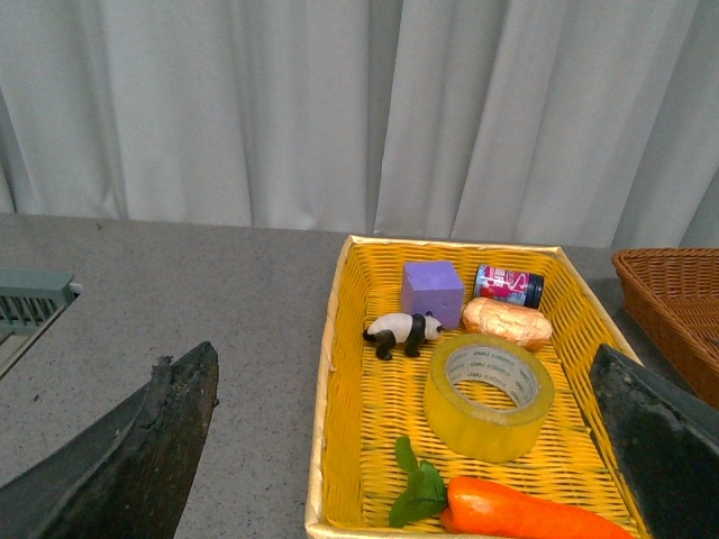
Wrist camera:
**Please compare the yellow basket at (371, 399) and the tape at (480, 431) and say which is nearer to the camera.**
Going with the tape.

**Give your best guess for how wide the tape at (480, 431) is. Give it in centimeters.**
Something like 10.1 cm.

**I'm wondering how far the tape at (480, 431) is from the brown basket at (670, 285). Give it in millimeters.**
Roughly 416 mm.

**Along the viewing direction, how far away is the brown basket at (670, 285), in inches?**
Its depth is about 23.8 in.

